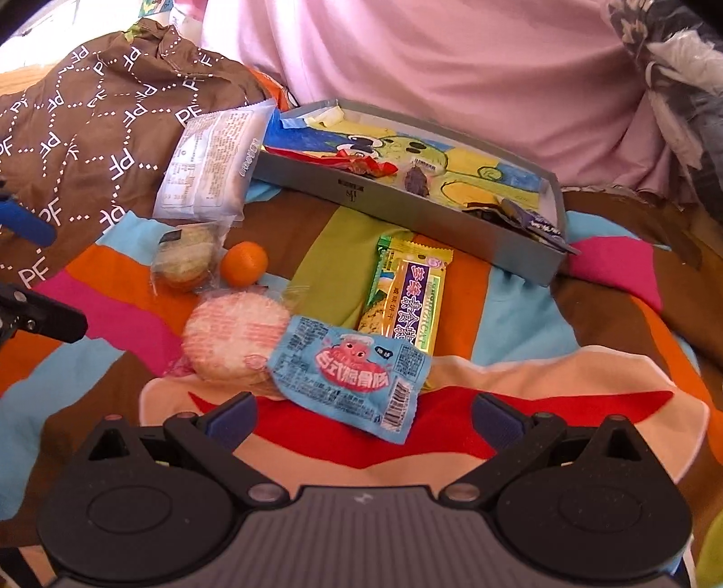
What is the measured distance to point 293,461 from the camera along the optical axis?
155 mm

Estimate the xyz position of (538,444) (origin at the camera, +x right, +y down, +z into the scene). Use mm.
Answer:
(44, 33, 72)

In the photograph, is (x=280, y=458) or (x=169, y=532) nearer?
(x=169, y=532)

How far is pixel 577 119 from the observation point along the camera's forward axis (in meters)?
0.365

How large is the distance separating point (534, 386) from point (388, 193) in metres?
0.174

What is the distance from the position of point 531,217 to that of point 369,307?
0.152 meters

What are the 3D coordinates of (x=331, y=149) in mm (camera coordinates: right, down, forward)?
(-41, -200, 373)

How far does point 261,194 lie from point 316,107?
0.213 meters

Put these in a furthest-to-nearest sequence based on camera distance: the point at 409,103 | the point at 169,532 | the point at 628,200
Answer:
1. the point at 409,103
2. the point at 628,200
3. the point at 169,532

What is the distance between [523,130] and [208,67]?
46.0 centimetres

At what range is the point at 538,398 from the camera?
0.170 meters

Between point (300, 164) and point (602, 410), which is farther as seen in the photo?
point (300, 164)

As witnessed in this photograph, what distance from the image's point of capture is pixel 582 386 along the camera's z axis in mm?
164

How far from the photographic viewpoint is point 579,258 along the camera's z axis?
247 mm

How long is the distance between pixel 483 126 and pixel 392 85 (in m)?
0.144

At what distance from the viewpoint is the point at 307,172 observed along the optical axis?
0.269m

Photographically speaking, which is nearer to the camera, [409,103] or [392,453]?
[392,453]

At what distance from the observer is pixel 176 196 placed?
9.92 inches

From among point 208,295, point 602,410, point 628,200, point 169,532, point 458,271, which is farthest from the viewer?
point 628,200

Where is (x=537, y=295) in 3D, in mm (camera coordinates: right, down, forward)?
(136, -15, 242)

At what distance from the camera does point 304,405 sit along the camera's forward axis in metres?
0.179

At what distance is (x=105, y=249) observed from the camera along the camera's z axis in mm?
226

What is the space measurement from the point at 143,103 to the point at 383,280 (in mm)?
350
